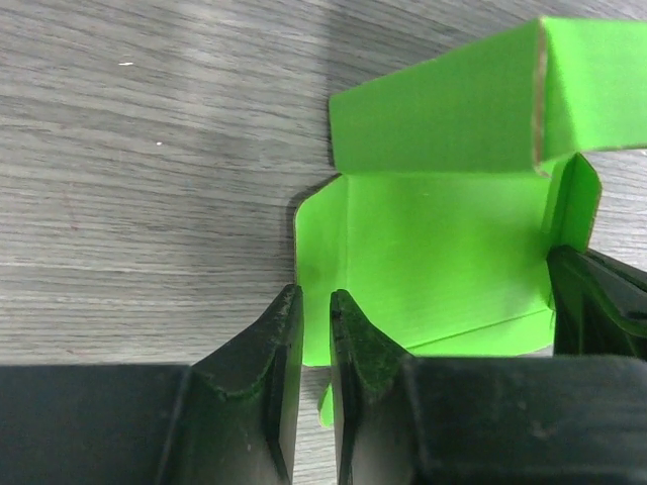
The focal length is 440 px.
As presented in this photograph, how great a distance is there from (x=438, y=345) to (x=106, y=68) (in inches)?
6.37

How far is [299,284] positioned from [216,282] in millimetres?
29

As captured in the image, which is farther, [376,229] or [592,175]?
[592,175]

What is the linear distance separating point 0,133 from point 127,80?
34 mm

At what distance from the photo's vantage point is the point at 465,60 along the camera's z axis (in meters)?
0.09

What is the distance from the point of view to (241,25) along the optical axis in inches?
4.87

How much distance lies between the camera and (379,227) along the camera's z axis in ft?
0.53

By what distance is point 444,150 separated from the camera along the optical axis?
0.10m

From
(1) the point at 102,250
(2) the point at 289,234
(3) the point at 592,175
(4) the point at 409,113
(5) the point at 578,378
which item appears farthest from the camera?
(3) the point at 592,175

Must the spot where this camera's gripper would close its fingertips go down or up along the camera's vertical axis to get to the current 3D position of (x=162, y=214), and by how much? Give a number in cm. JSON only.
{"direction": "up", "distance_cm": 2.7}

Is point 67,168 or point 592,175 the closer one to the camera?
point 67,168

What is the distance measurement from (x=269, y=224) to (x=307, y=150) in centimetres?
2.8

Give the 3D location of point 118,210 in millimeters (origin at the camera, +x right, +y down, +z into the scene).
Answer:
(-59, -9, 125)

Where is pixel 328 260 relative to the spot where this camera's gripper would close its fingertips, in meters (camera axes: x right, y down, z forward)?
(0.005, -0.012, 0.007)

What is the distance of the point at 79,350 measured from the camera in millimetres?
133

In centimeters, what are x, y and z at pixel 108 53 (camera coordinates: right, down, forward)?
(-5.6, -4.9, 11.3)

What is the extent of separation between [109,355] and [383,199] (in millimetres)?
106

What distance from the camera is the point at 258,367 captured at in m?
0.08

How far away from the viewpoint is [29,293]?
12.2 centimetres

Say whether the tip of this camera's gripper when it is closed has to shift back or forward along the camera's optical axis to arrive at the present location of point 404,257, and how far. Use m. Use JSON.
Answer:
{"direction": "forward", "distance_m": 0.022}

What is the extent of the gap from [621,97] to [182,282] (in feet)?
0.40

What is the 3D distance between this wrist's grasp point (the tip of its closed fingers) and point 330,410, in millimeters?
60

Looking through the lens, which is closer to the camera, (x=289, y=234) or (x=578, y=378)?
(x=578, y=378)

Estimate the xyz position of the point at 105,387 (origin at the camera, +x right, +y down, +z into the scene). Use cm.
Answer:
(-1.6, 1.1, 3.2)

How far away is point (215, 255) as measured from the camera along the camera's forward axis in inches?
5.56

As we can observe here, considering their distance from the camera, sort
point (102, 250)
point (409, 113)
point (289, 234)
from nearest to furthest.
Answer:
1. point (409, 113)
2. point (102, 250)
3. point (289, 234)

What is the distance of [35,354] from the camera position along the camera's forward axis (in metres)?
0.13
